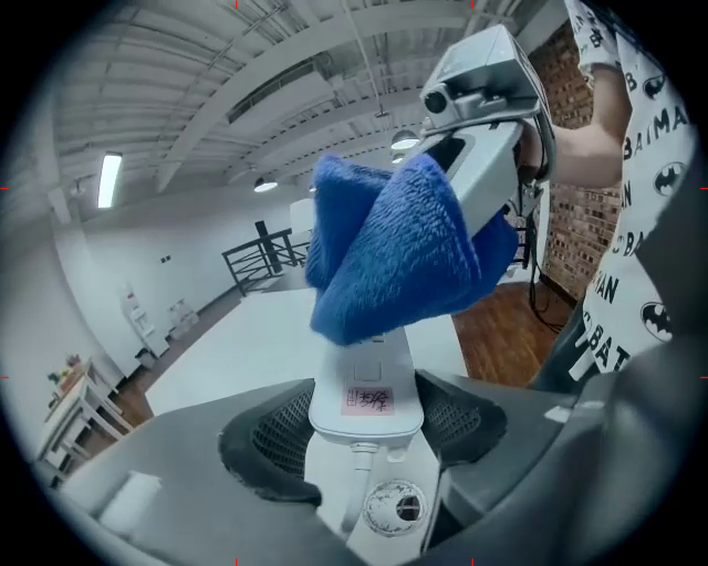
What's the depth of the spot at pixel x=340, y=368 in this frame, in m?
0.086m

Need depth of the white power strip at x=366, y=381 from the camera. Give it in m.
0.077m

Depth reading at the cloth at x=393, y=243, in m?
0.065m

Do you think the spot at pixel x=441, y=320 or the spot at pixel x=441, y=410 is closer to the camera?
the spot at pixel x=441, y=410

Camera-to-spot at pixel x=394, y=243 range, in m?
0.065m

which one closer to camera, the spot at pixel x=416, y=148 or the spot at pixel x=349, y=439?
the spot at pixel x=349, y=439

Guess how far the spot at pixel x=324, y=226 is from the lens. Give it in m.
0.074m

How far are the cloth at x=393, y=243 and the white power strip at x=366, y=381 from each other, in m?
0.067m

